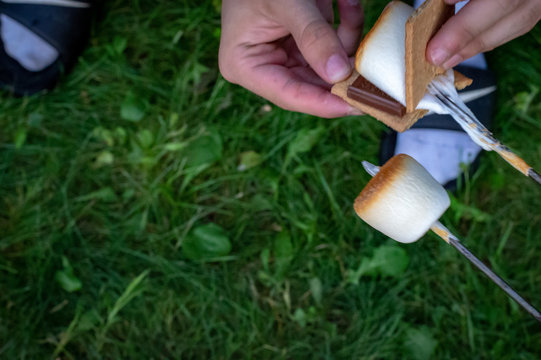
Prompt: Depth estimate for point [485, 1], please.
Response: Its depth is about 377 millimeters.

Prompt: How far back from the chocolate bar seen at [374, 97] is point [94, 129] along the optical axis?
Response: Something like 176 millimeters.

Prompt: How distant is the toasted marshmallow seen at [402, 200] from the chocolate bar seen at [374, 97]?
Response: It's about 58 millimeters.

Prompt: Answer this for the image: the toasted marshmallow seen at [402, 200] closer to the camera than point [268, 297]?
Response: yep

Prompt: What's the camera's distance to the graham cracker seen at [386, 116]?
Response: About 385 millimeters from the camera.

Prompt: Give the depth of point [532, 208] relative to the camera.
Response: Close to 523 millimeters.

